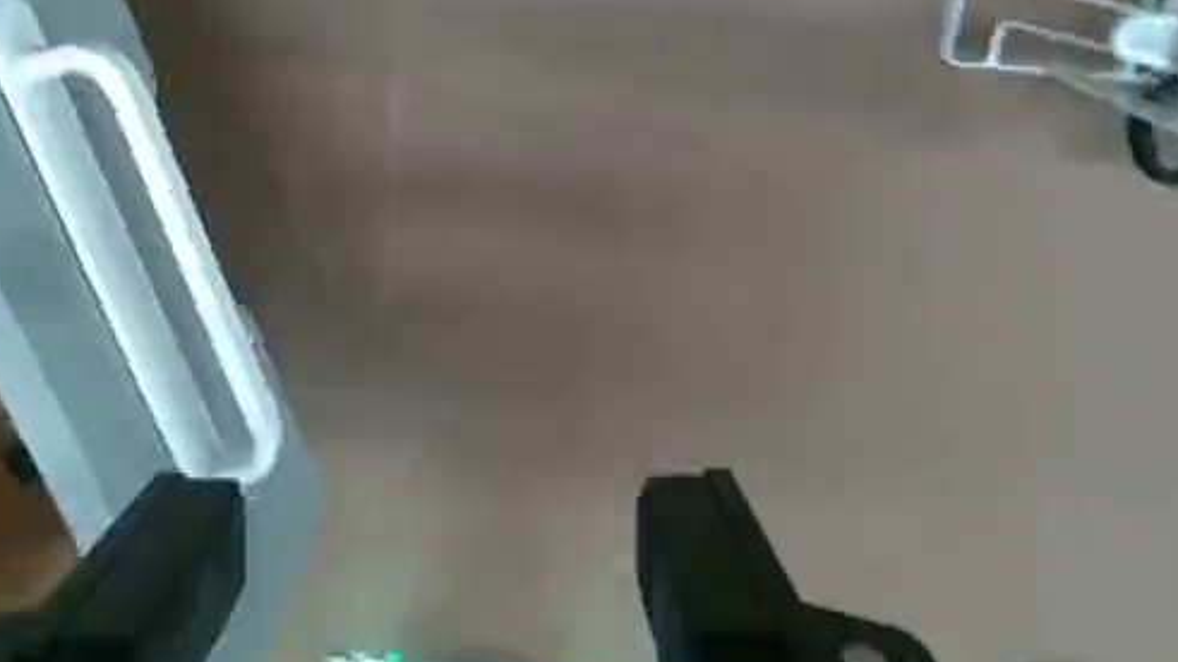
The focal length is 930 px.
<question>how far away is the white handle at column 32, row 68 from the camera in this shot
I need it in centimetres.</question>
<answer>Around 28.4 centimetres.</answer>
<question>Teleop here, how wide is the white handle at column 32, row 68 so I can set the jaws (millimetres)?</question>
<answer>I'd estimate 39 millimetres.</answer>
